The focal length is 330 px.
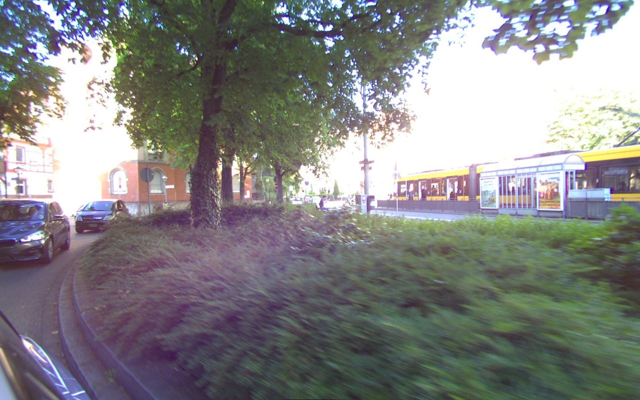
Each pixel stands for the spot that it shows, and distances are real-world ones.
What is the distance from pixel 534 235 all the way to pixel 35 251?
10.5 m

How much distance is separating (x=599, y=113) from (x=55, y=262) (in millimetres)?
46549

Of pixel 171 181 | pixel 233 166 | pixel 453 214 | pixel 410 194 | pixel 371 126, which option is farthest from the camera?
pixel 171 181

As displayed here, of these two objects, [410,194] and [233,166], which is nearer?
[233,166]

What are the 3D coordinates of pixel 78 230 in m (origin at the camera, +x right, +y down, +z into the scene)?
(-11.16, 1.47, 15.72)

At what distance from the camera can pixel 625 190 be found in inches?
597

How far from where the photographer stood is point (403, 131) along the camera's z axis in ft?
33.6

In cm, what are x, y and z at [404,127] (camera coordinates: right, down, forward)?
(283, -218, 1048)

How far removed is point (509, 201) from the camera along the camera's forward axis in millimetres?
21207

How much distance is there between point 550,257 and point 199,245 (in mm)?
5415

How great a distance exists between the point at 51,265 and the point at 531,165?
800 inches

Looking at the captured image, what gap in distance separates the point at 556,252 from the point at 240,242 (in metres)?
4.49

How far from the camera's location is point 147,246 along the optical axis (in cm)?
547

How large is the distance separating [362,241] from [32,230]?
8.04m

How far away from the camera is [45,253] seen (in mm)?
8111

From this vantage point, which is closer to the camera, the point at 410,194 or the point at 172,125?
the point at 172,125

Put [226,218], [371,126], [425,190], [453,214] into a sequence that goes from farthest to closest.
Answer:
[425,190], [453,214], [226,218], [371,126]

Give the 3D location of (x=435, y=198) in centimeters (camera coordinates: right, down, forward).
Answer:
(1040, -7, 2869)

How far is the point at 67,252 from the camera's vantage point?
10083 mm

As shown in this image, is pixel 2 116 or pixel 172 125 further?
pixel 2 116

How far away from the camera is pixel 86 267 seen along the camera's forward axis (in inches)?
241

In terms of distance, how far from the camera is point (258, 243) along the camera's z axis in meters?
6.12

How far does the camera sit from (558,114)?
113 ft
